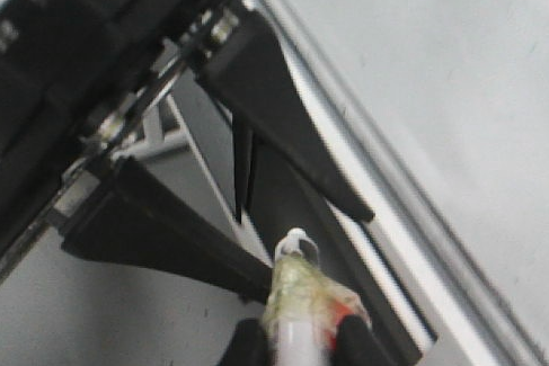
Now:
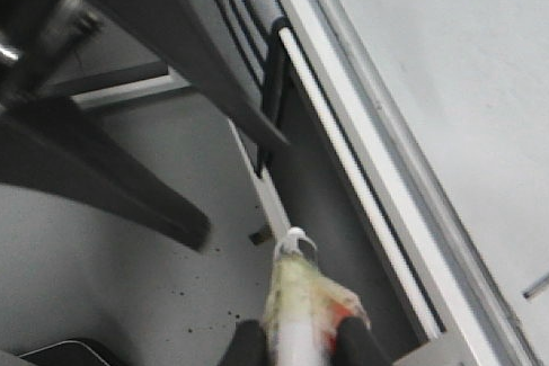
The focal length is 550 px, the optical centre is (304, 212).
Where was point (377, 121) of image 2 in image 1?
[342, 132]
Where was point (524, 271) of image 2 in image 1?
[505, 249]
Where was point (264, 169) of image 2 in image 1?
[243, 213]
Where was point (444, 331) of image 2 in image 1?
[437, 338]
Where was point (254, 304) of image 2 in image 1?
out of view
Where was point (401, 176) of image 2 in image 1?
[373, 183]
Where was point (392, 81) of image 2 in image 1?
[351, 85]
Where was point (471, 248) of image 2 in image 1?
[450, 239]
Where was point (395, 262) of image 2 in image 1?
[378, 278]
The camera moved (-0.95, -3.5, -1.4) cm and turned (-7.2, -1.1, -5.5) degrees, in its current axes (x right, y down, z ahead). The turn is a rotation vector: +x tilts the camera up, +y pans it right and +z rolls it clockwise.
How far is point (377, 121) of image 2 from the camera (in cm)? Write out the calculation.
Same point in image 1: (342, 132)
Lens distortion: small
Without the rotation = (342, 132) rotated by (7.2, 1.1, 5.5) degrees = (365, 64)
Parallax in y = 64 - 121 = -57 px
Pixels from centre = 64 - 212 = -148 px
Depth = (focal length × move down - pixels from centre × move ahead) / parallax = (550 × (-3.5) - (-148) × (-1.4)) / (-57) = (-1925 - 207.2) / (-57) = -2132.2 / (-57) = 37.4 cm
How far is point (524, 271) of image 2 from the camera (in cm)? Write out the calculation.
Same point in image 1: (505, 249)
Lens distortion: small
Without the rotation = (505, 249) rotated by (7.2, 1.1, 5.5) degrees = (515, 200)
Parallax in y = 200 - 271 = -71 px
Pixels from centre = 200 - 212 = -12 px
Depth = (focal length × move down - pixels from centre × move ahead) / parallax = (550 × (-3.5) - (-12) × (-1.4)) / (-71) = (-1925 - 16.8) / (-71) = -1941.8 / (-71) = 27.3 cm
